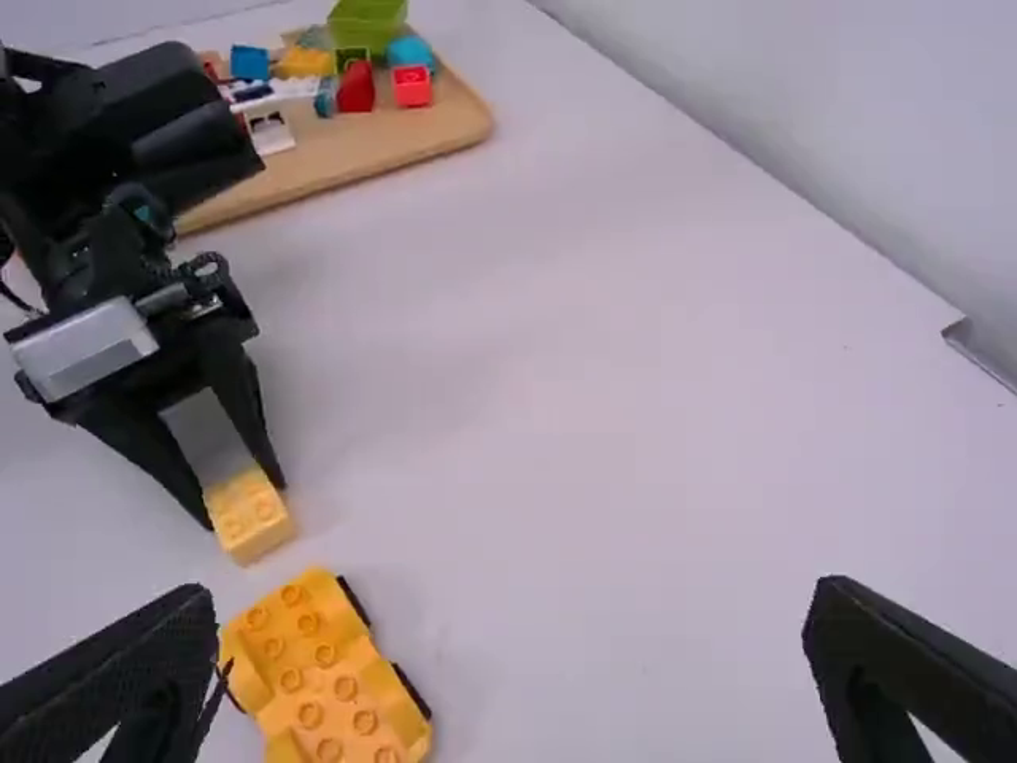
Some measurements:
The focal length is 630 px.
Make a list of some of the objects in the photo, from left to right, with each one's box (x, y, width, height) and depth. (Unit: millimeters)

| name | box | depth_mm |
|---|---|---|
| wooden tray | [176, 60, 318, 175] | 512 |
| yellow toy car base | [219, 567, 213, 196] | 256 |
| blue toy block | [230, 45, 40, 36] | 557 |
| red toy block | [337, 60, 38, 53] | 537 |
| blue toy block | [386, 35, 51, 41] | 556 |
| red toy block | [392, 65, 40, 43] | 536 |

